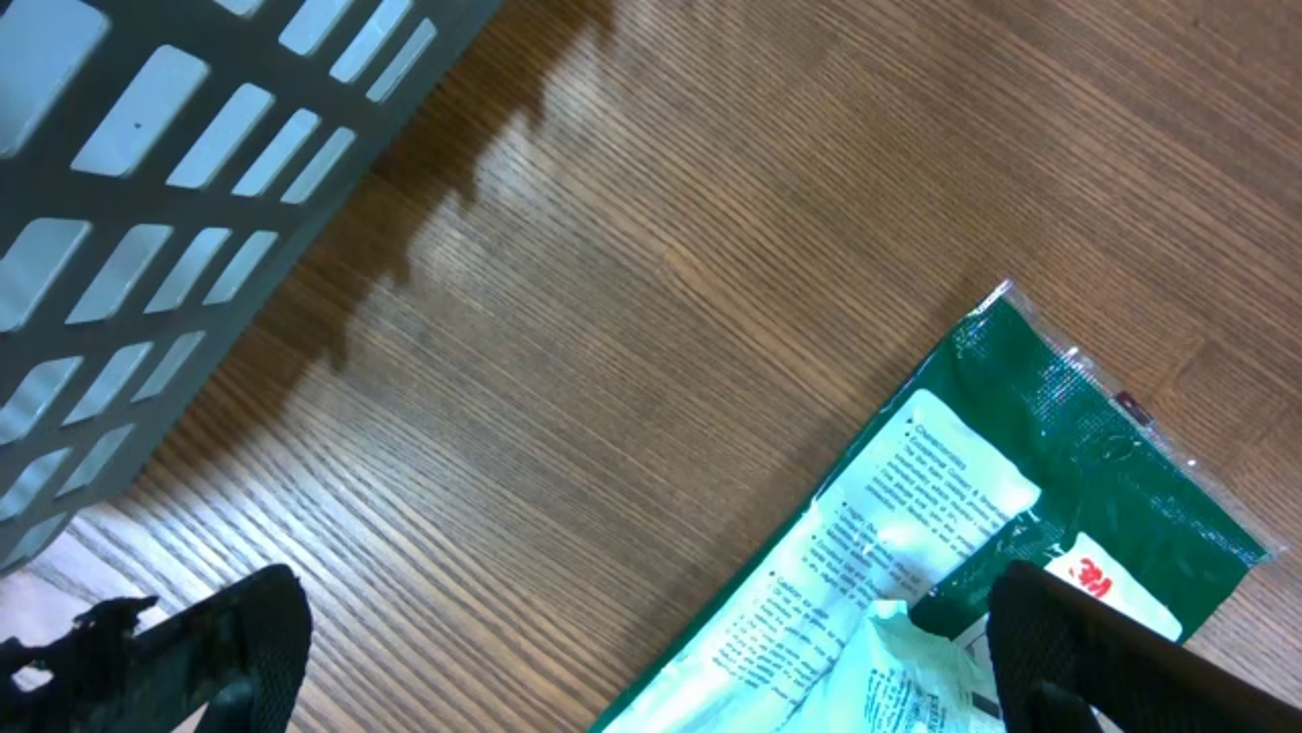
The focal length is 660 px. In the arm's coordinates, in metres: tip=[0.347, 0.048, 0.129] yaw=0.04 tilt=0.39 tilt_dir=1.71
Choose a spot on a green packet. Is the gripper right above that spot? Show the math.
Green packet: pixel (1010, 465)
Where the gripper would land: (667, 437)
Error right in the image ≈ 0.115 m
Error up in the image ≈ -0.006 m
Image right, in the arm's axes = (cos(yaw), sin(yaw)) = (cos(0.04), sin(0.04)) = (0.999, 0.040)
Image up, in the arm's axes = (-sin(yaw), cos(yaw)) = (-0.040, 0.999)
Move = error right × image right + error up × image up = 0.115 × (0.999, 0.040) + (-0.006) × (-0.040, 0.999) = (0.115, -0.001) m
Goal = tip + move = (0.347, 0.048) + (0.115, -0.001) = (0.462, 0.047) m
Length of the move = √(0.115² + (-0.001)²) = 0.115 m
Lined up (within 0.02 m)? 0.115 ≥ 0.02, so no
